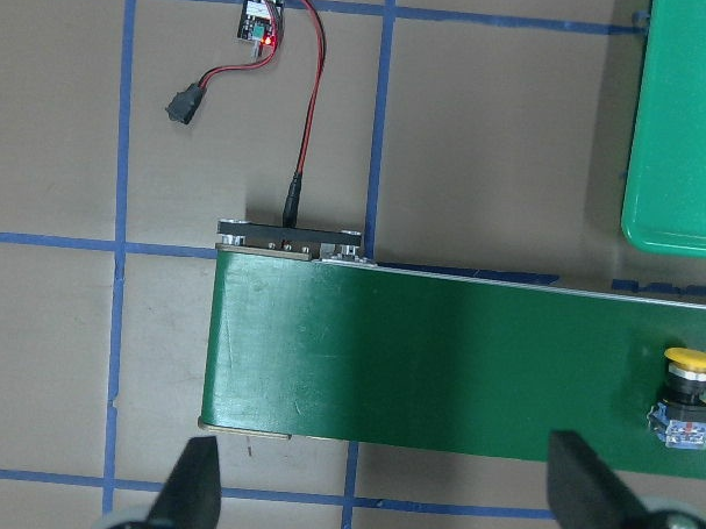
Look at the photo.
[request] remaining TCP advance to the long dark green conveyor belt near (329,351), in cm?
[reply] roughly 28.8 centimeters
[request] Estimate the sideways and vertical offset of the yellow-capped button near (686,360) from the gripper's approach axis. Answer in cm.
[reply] right 27.5 centimeters and down 6.5 centimeters
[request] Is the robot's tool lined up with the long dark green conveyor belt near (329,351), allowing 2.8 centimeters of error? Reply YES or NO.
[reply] NO
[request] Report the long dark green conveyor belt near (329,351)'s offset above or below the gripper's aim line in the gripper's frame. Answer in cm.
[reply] down 5.9 centimeters
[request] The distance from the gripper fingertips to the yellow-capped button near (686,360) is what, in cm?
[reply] roughly 39.8 centimeters
